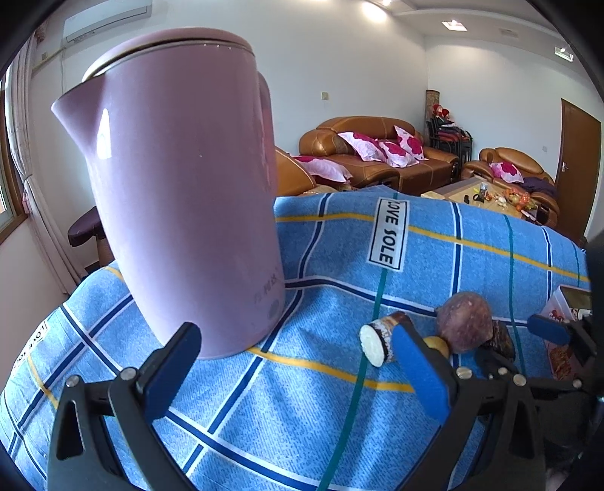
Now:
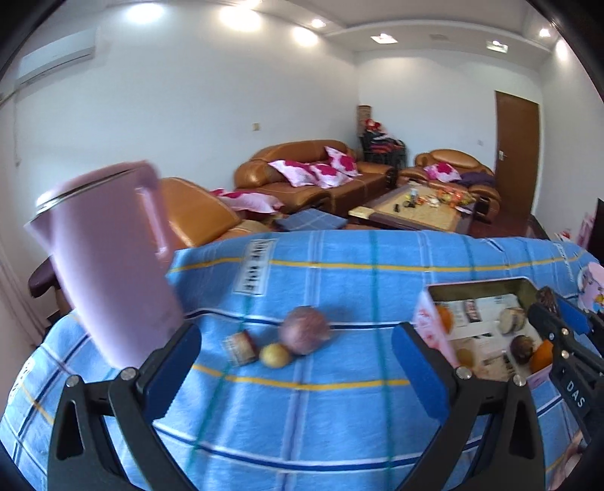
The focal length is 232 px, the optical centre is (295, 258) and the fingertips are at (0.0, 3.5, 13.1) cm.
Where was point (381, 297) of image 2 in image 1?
[514, 290]
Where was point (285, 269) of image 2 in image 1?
[426, 241]
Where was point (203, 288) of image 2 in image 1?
[314, 249]
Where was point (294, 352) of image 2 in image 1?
[452, 349]
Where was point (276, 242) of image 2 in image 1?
[410, 205]
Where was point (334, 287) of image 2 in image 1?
[476, 272]
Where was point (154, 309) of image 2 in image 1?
[258, 271]
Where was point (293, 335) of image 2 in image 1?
[457, 325]
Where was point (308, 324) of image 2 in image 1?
[474, 312]
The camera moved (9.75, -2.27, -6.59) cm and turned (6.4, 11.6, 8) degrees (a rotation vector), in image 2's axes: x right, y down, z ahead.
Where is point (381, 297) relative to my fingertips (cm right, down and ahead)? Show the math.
In image 1: (514, 290)
Lens distortion: too large to triangulate
Estimated depth ≈ 26.5 cm
Right of the camera ≈ 10.4 cm
Down from the camera ≈ 4.7 cm
Offset = (right, down, depth) - fingertips = (10.4, 4.7, 26.5) - (0.0, 3.5, 13.1) = (10.4, 1.2, 13.4) cm
Between the fingers? no
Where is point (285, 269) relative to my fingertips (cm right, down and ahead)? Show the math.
In image 1: (426, 241)
Lens distortion: too large to triangulate
Estimated depth ≈ 29.0 cm
Right of the camera = (x - centre x) × depth / focal length = (285 - 295) × 29.0 / 232 = -1.2 cm
Down from the camera = (y - centre y) × depth / focal length = (269 - 258) × 29.0 / 232 = 1.4 cm
Offset = (right, down, depth) - fingertips = (-1.2, 1.4, 29.0) - (0.0, 3.5, 13.1) = (-1.2, -2.1, 15.9) cm
Between the fingers? no
